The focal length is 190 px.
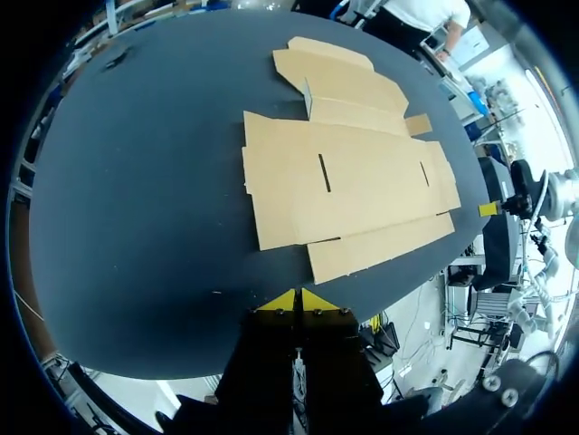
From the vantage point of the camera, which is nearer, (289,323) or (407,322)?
(289,323)

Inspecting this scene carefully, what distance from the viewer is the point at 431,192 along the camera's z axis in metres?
0.256

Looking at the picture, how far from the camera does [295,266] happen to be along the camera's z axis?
0.171 m

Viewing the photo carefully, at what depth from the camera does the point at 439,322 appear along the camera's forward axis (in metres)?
1.262

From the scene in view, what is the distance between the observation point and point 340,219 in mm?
192

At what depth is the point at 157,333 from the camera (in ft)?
0.394

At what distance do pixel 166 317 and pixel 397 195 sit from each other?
29.7cm

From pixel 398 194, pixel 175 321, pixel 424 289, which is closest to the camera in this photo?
pixel 175 321

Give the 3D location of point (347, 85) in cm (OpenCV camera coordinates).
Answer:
(8.0, -21.9, 23.7)

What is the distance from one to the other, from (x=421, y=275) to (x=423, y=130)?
23.9cm

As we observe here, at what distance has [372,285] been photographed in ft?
0.635

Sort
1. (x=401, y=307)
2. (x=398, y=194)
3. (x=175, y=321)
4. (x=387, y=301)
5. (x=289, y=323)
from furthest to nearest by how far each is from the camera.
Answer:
(x=401, y=307) → (x=398, y=194) → (x=387, y=301) → (x=175, y=321) → (x=289, y=323)

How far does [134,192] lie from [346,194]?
221mm

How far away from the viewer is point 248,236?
16.3 cm

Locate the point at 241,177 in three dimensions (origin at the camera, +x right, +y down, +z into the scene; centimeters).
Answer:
(-5.2, -4.3, 16.8)

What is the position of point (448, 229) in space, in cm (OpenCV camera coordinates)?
(26.0, 1.0, 25.2)

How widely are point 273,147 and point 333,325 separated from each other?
165 millimetres

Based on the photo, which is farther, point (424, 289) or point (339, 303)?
point (424, 289)

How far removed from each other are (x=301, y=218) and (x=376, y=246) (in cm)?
9.2

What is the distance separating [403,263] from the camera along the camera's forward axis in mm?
213

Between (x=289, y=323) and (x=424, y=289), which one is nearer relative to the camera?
(x=289, y=323)

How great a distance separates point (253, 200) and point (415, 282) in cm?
23.0

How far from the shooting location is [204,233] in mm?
151
